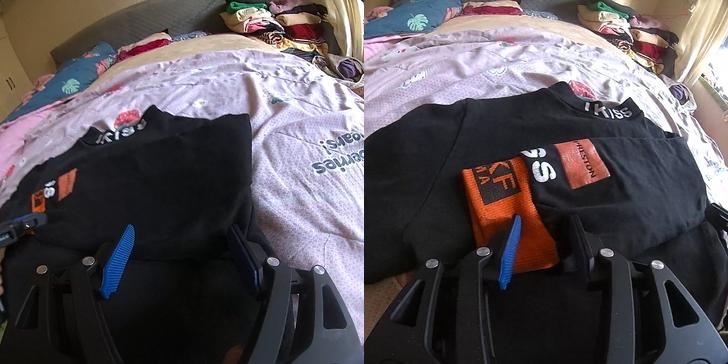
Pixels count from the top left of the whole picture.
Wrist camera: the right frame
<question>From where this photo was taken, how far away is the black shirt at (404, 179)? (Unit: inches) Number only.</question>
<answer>4.0</answer>
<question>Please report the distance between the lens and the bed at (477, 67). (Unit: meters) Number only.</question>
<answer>0.225</answer>
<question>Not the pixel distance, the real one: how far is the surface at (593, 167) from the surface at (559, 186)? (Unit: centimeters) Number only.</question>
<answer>4.1</answer>
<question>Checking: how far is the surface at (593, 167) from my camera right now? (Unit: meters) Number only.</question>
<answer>0.155</answer>
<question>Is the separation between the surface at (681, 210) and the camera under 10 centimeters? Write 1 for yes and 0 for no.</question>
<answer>0</answer>
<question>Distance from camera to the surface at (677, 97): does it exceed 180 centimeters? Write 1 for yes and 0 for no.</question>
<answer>0</answer>
